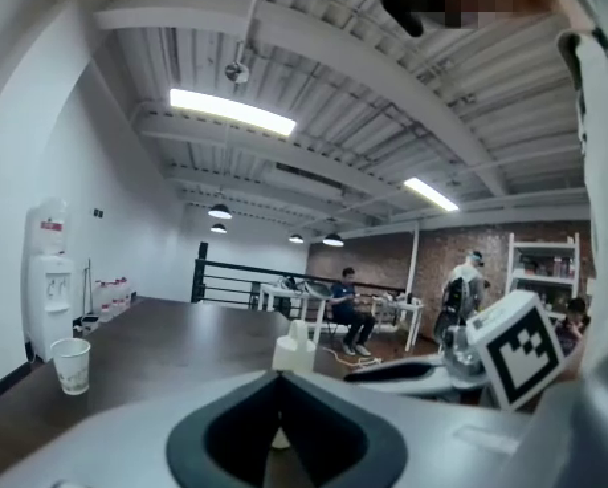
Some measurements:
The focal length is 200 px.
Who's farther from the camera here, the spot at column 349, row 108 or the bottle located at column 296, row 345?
the spot at column 349, row 108
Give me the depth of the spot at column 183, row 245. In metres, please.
4.80 m
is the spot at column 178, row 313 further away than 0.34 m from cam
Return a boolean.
true
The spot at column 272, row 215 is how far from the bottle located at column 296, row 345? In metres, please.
5.48 m
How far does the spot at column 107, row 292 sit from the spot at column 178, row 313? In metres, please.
2.15 m
